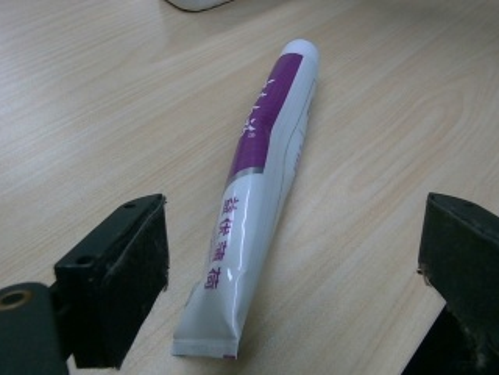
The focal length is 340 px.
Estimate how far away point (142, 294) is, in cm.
8.0
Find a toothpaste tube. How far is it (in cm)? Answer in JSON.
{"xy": [262, 180], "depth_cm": 14.7}
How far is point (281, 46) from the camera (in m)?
0.269
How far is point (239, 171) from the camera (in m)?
0.150
